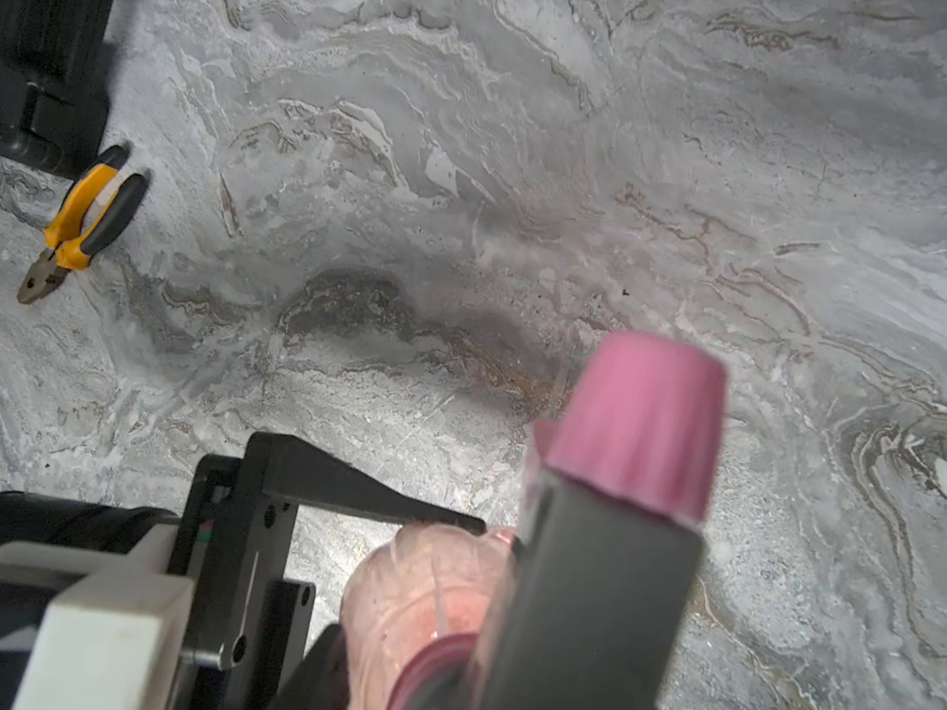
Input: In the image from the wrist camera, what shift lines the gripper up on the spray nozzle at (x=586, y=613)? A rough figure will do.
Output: Right 1 cm, up 5 cm.
